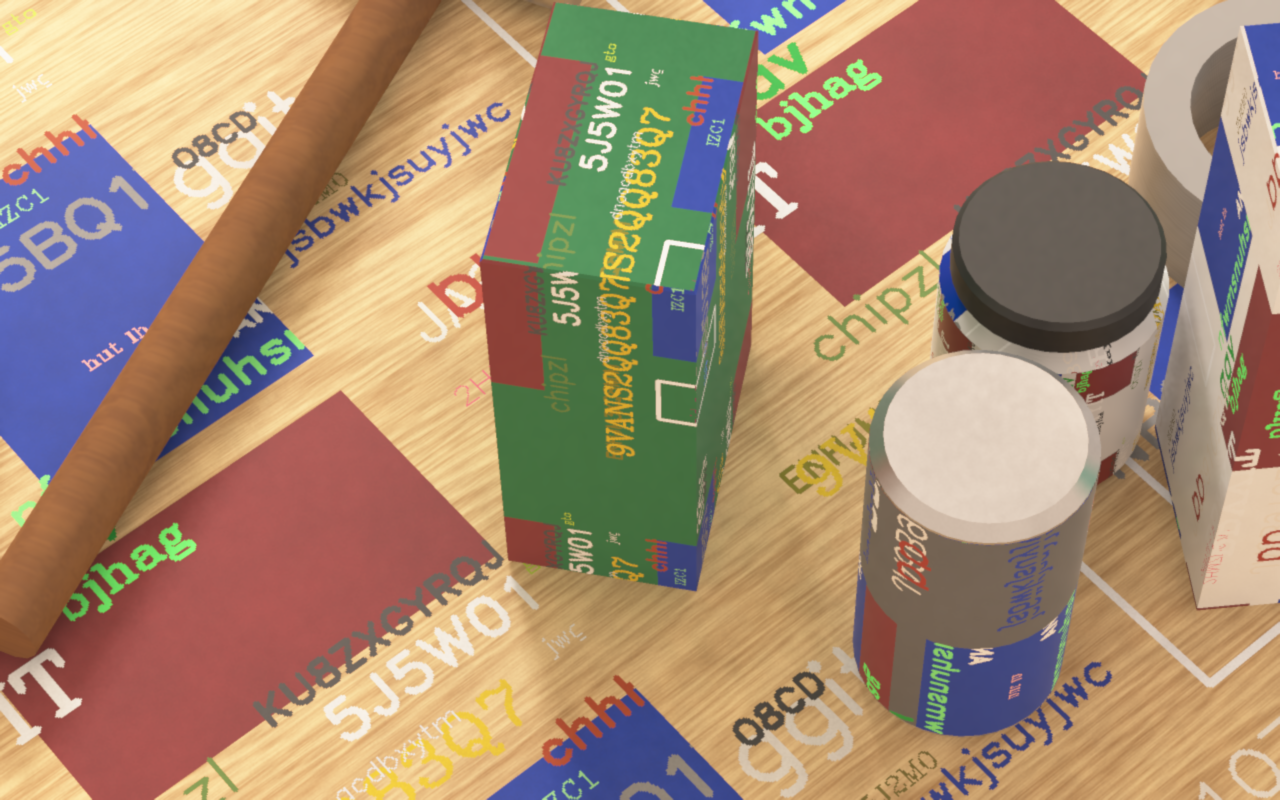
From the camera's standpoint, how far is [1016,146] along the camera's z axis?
1.11 metres

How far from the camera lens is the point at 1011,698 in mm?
963

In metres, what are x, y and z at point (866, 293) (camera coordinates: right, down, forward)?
(0.077, -0.036, 1.079)

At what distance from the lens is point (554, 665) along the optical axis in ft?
3.28

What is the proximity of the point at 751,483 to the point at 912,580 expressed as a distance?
13.2 centimetres

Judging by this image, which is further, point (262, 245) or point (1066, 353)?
point (262, 245)

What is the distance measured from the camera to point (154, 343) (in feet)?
3.41

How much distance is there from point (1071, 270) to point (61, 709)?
0.34 m

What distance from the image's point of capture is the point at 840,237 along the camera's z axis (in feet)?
3.58

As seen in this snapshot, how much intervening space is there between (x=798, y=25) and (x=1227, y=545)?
27.8cm

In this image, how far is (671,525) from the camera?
0.98m

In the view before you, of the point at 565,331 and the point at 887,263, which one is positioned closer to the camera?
the point at 565,331

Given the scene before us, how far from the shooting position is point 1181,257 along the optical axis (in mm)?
1068

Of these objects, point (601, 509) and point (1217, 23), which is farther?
point (1217, 23)

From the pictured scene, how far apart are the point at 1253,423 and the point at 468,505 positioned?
26.2 centimetres

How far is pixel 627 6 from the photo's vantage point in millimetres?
1153

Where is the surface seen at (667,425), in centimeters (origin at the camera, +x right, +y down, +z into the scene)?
(0.8, 0.8, 93.7)

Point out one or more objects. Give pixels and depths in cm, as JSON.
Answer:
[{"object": "can", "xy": [972, 540], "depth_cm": 88.4}, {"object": "jar", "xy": [1061, 287], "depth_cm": 95.9}]
